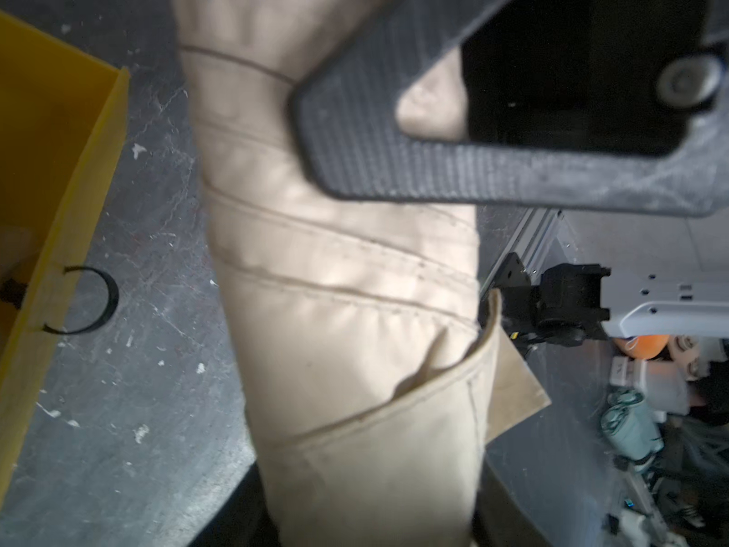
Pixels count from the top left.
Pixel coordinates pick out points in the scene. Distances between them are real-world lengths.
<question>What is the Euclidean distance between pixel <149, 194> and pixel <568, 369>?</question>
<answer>That's roughly 69.7 centimetres.</answer>
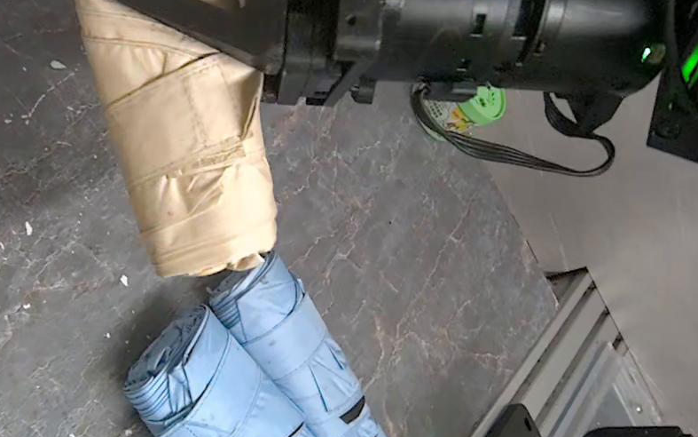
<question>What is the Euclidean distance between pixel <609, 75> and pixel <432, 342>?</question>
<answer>That's roughly 31.8 centimetres.</answer>
